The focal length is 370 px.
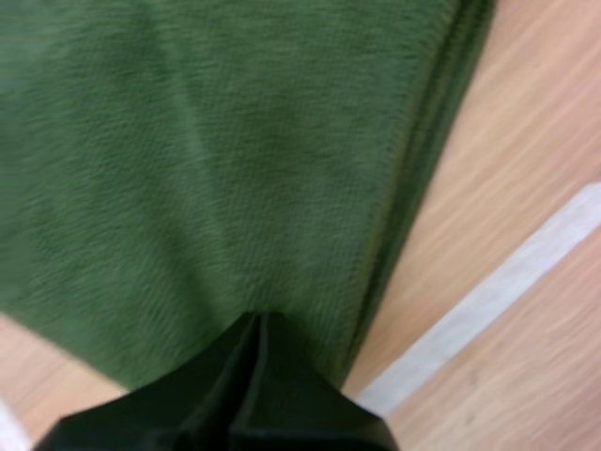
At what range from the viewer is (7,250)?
0.134 metres

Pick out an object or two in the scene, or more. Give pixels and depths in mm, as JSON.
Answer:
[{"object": "towel", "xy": [189, 160], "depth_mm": 132}]

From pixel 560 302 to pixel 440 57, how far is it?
9.3 cm

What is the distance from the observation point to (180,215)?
0.132 meters

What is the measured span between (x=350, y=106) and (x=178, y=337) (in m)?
0.100

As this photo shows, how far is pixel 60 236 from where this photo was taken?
5.26 inches

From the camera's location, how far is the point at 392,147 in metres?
0.123

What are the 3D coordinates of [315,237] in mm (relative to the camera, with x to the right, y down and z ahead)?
(3, 3, 125)

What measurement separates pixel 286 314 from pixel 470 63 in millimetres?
107

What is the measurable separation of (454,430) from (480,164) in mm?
93

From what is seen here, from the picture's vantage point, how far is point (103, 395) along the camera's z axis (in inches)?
5.55

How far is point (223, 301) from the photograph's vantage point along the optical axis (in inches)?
4.97

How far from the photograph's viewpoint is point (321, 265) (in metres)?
0.123

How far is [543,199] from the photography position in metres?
0.125

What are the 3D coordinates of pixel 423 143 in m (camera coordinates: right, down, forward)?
(0.041, -0.030, 0.126)
